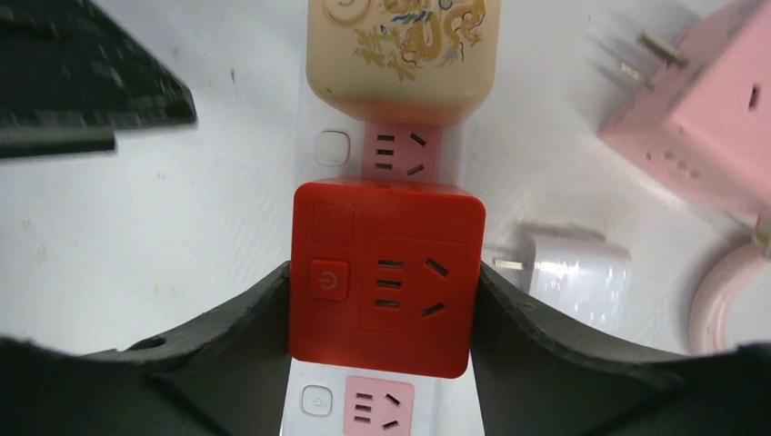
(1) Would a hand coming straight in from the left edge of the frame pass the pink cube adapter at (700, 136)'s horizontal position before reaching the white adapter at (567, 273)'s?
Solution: no
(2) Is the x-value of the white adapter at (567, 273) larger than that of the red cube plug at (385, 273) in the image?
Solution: yes
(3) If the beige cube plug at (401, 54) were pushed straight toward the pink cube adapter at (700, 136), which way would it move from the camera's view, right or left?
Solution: right
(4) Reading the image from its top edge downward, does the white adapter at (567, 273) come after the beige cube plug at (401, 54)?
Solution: yes
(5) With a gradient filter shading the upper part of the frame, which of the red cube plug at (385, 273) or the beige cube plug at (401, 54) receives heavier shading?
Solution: the beige cube plug
